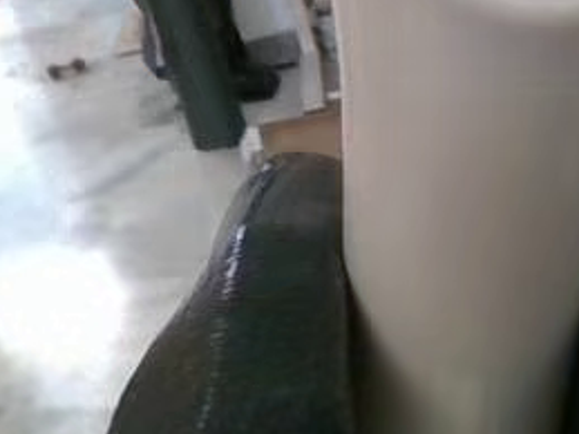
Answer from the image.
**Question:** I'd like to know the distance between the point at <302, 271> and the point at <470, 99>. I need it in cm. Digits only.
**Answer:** 1.8

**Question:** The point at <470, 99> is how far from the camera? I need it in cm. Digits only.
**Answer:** 5.9

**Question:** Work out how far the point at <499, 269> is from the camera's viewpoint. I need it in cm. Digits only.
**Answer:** 6.5

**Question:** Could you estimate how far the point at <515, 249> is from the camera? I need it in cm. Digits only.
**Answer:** 6.4

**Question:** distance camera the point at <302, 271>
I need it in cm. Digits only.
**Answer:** 6.8

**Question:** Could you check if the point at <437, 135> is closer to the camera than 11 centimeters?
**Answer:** yes

